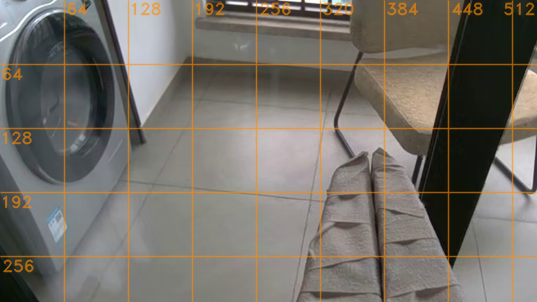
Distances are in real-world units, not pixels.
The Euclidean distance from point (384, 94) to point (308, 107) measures 0.66 meters.
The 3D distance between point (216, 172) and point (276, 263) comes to 0.49 meters.
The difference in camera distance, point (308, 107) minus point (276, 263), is 0.63 meters.
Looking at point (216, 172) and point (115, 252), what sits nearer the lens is point (115, 252).
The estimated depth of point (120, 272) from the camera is 1.47 meters.
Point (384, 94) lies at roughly 1.44 meters from the camera.
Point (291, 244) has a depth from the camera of 1.50 meters.
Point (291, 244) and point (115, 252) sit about 0.57 meters from each other.
